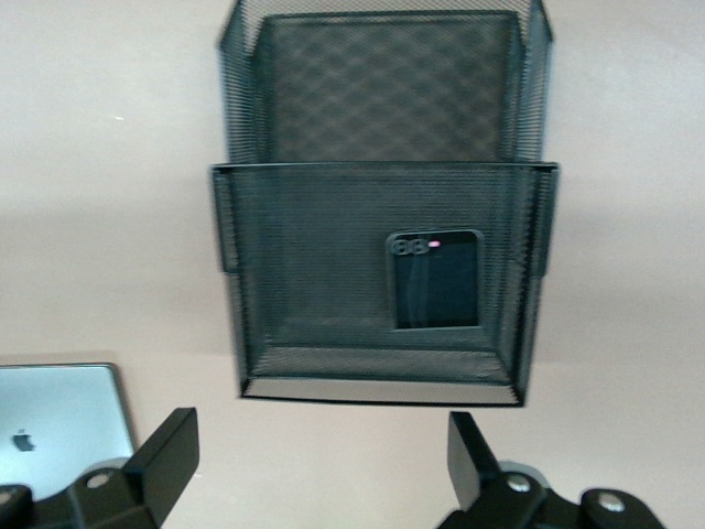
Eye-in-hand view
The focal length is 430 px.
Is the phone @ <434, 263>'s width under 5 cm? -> nope
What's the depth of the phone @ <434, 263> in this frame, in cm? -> Maybe 33.2 cm.
